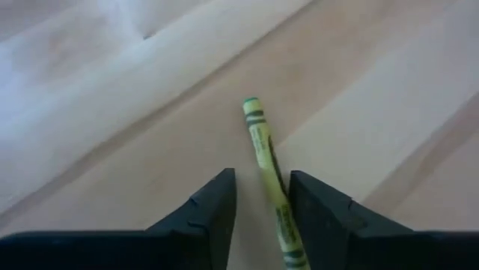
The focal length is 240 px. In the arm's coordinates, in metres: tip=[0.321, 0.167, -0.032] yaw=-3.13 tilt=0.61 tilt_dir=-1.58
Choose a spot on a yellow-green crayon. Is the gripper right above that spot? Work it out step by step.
Yellow-green crayon: at (263, 158)
Spot straight below the gripper: (264, 179)
Gap right in the image ≈ -0.003 m
Gap up in the image ≈ 0.004 m
Image right, in the arm's axes = (cos(yaw), sin(yaw)) = (cos(-3.13), sin(-3.13)) = (-1.000, -0.012)
Image up, in the arm's axes = (-sin(yaw), cos(yaw)) = (0.012, -1.000)
Move = gap right × image right + gap up × image up = -0.003 × (-1.000, -0.012) + 0.004 × (0.012, -1.000) = (0.003, -0.004) m
Target = tip + move = (0.321, 0.167) + (0.003, -0.004) = (0.324, 0.163) m
Length of the move = √(0.003² + (-0.004)²) = 0.005 m
Lined up (within 0.02 m)? 0.005 < 0.02, so yes
